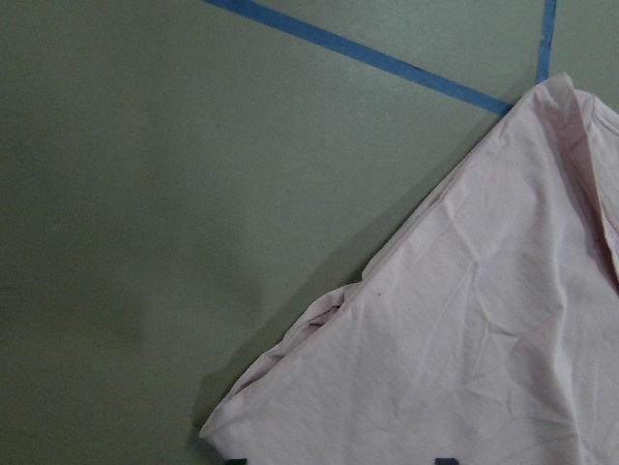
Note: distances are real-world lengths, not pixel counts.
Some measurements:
the spot at pixel 499,214 distance from the spot at pixel 186,125 = 189 millimeters
less depth (the spot at pixel 143,339 vs the spot at pixel 575,440) = The spot at pixel 143,339
the spot at pixel 239,329 depth estimate = 230 millimeters
